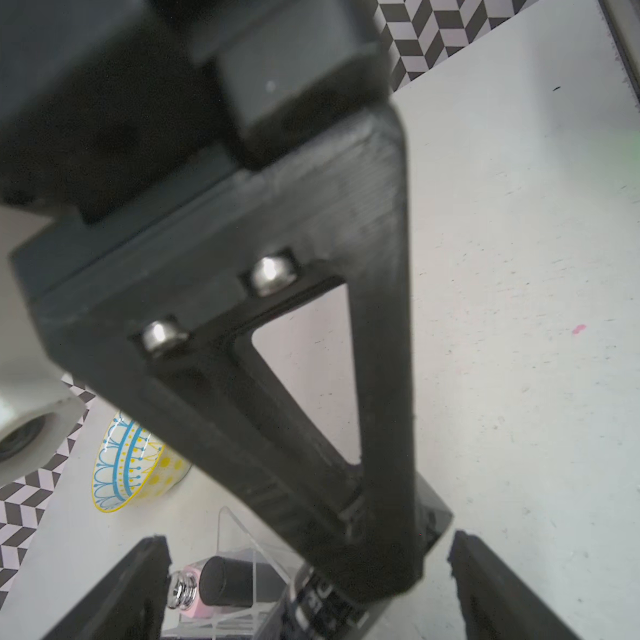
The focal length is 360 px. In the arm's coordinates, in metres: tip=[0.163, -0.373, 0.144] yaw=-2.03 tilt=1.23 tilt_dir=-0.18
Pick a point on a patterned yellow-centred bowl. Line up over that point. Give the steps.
Patterned yellow-centred bowl: pixel (123, 469)
Spot straight below the gripper: (460, 592)
Offset right in the image ≈ -0.289 m
Offset up in the image ≈ 0.109 m
Image right, in the arm's axes = (cos(yaw), sin(yaw)) = (cos(-2.03), sin(-2.03)) = (-0.443, -0.896)
Image up, in the arm's axes = (-sin(yaw), cos(yaw)) = (0.896, -0.443)
Move = offset right × image right + offset up × image up = -0.289 × (-0.443, -0.896) + 0.109 × (0.896, -0.443) = (0.226, 0.211) m
Target = tip + move = (0.163, -0.373) + (0.226, 0.211) = (0.389, -0.162) m
Distance to move = √(0.226² + 0.211²) = 0.309 m
Already lined up (within 0.02 m)? 0.309 ≥ 0.02, so no
